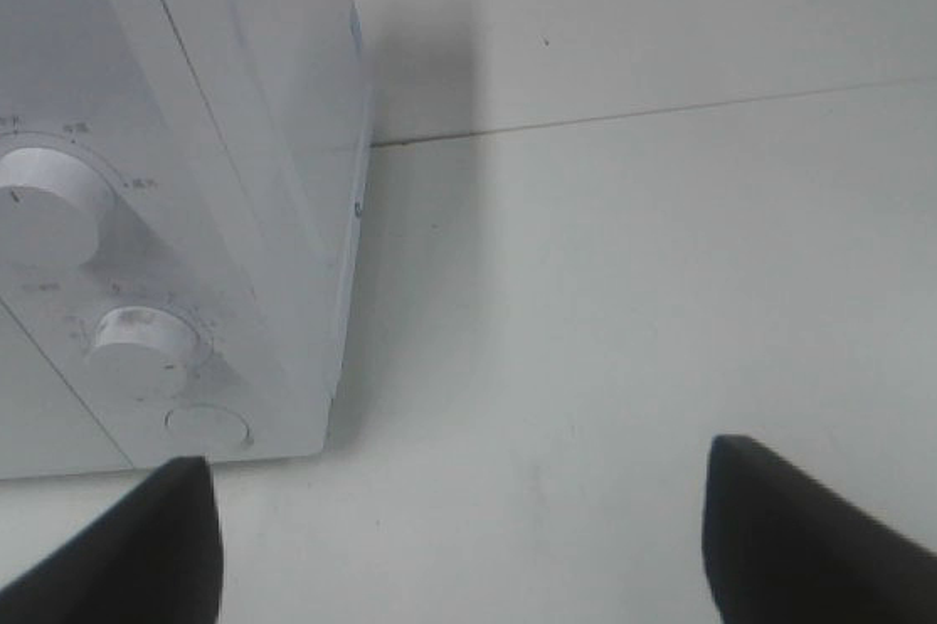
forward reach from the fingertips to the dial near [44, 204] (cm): 15.3
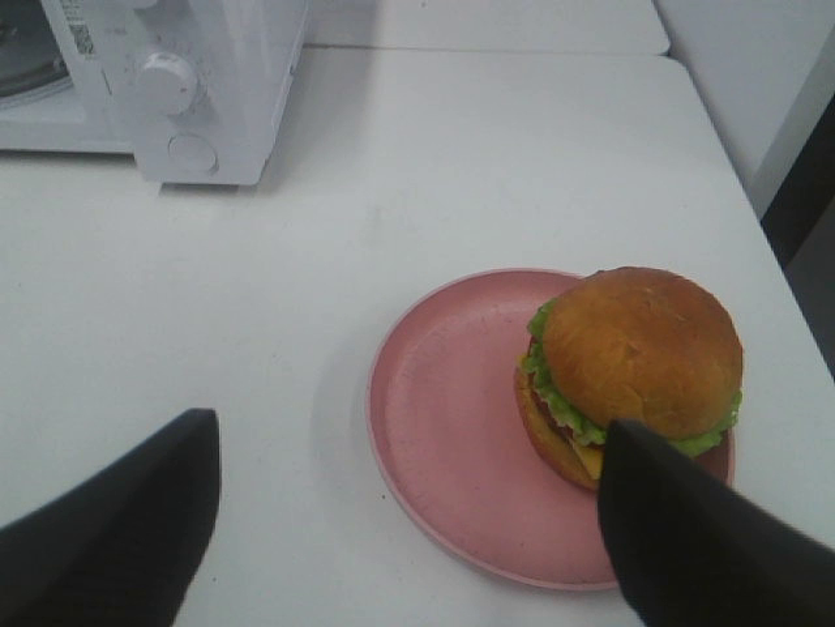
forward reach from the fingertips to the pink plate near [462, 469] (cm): 20.8
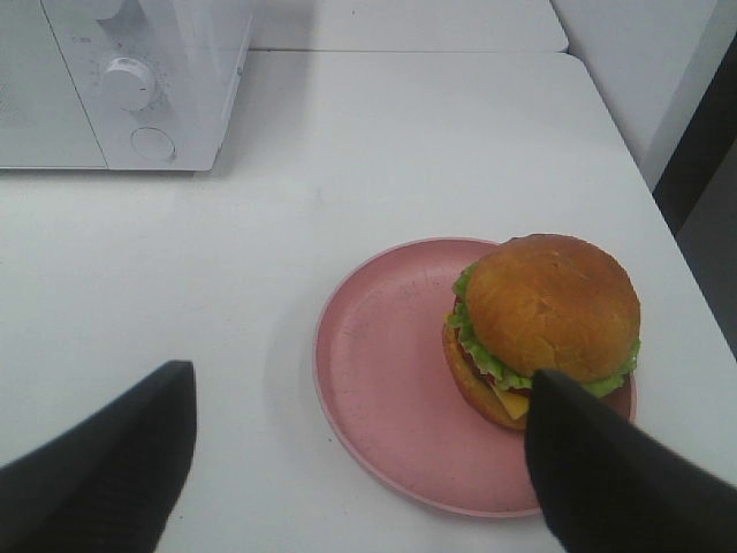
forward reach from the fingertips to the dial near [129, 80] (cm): 36.0
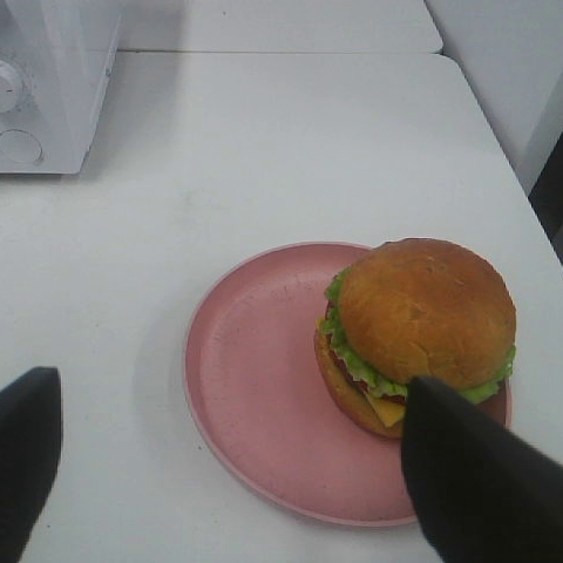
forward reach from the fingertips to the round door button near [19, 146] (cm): 40.4
